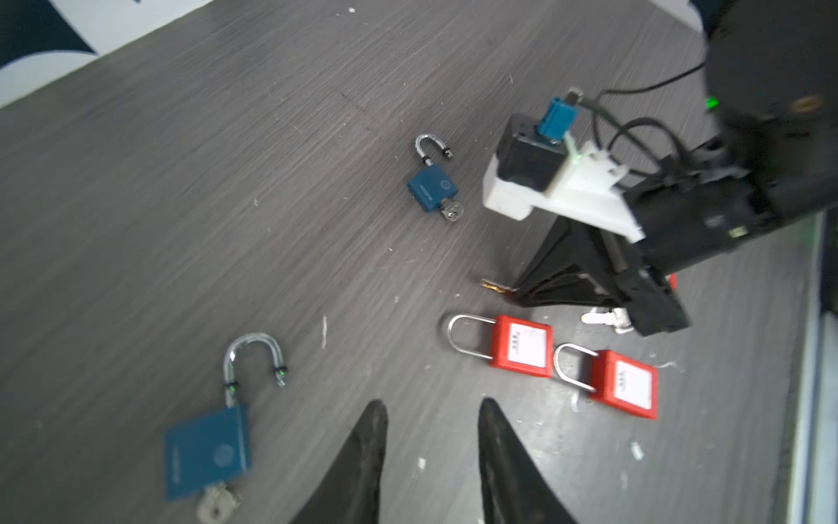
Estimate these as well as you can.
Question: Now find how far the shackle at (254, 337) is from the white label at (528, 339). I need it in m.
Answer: roughly 0.212 m

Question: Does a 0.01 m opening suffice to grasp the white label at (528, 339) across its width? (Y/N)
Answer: N

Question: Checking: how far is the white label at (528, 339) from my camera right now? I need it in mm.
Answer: 236 mm from the camera.

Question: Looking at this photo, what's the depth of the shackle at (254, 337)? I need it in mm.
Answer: I'd say 221 mm.

